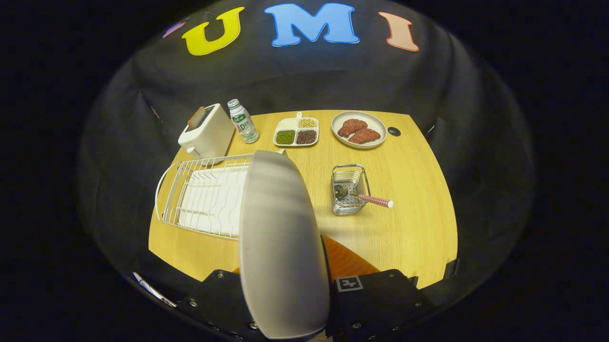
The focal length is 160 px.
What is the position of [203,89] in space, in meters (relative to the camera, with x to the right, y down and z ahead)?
(-0.477, -0.457, 0.468)

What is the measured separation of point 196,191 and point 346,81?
0.746 m

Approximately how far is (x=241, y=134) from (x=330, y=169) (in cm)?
32.5

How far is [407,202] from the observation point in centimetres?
36.8

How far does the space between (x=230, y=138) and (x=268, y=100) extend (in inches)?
10.38

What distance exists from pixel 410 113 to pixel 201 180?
101.8 centimetres

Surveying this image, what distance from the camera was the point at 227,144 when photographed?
507mm

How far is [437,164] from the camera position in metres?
0.416

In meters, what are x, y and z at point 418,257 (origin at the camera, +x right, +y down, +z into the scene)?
(0.296, 0.246, 0.283)

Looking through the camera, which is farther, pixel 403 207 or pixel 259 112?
pixel 259 112

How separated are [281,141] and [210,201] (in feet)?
1.051

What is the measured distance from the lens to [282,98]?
1.952ft

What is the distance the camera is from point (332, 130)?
501 millimetres

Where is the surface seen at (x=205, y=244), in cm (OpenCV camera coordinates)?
(-29.9, 22.3, 33.7)

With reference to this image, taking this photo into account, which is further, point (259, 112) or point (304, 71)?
point (259, 112)

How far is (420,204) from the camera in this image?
0.359m

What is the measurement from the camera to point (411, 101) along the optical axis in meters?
0.568

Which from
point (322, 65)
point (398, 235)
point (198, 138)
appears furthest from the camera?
point (322, 65)

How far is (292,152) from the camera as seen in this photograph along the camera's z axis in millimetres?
488

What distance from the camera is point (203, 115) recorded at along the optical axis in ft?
1.350

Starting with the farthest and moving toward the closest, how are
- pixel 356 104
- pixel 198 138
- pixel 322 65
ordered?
pixel 356 104, pixel 322 65, pixel 198 138

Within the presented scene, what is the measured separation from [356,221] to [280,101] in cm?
62.1
